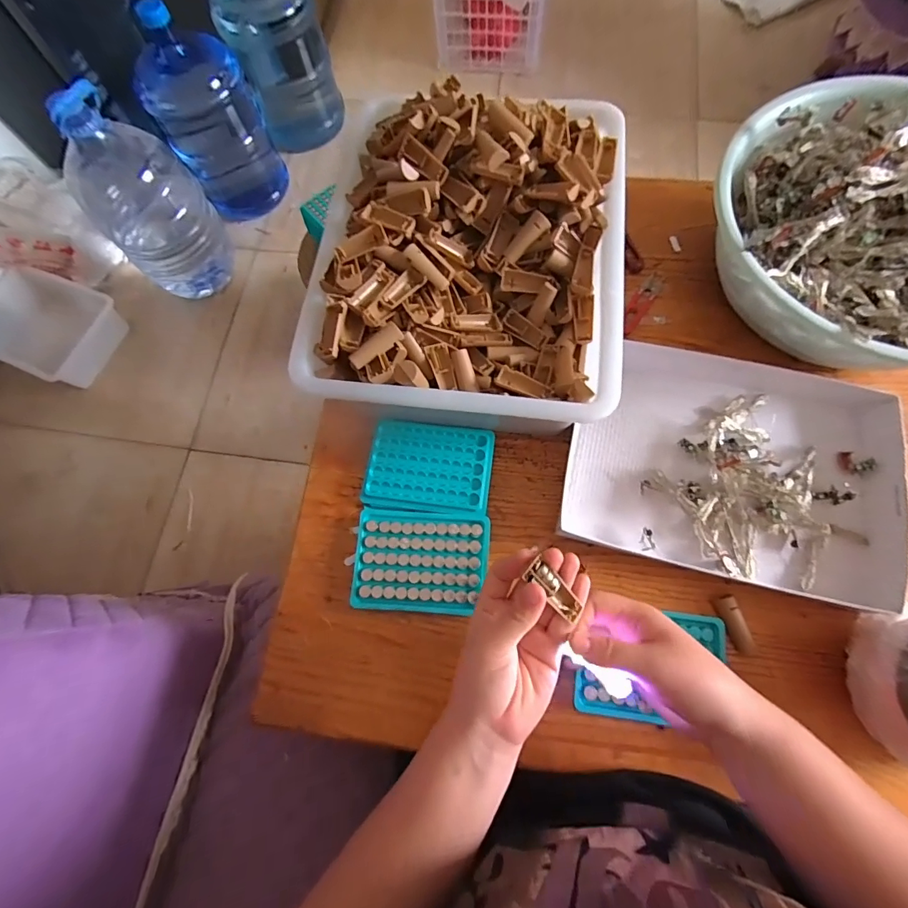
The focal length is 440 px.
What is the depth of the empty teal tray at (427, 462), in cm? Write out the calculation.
Edges: (367, 462), (491, 474)
True span ≈ 13.1 cm
Span in the image = √((491 − 367)² + (474 − 462)²) = 125 px
Distance from the camera = focal length × true span / span in the image = 440 × 13.1 / 125 = 46.1 cm
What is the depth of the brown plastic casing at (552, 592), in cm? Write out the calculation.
Edges: (529, 564), (581, 613)
True span ≈ 5.0 cm
Span in the image = √((581 − 529)² + (613 − 564)²) = 71 px
Distance from the camera = focal length × true span / span in the image = 440 × 5.0 / 71 = 31.0 cm
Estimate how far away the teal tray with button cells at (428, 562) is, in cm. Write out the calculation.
Edges: (353, 557), (487, 568)
True span ≈ 13.1 cm
Span in the image = √((487 − 353)² + (568 − 557)²) = 134 px
Distance from the camera = focal length × true span / span in the image = 440 × 13.1 / 134 = 43.0 cm
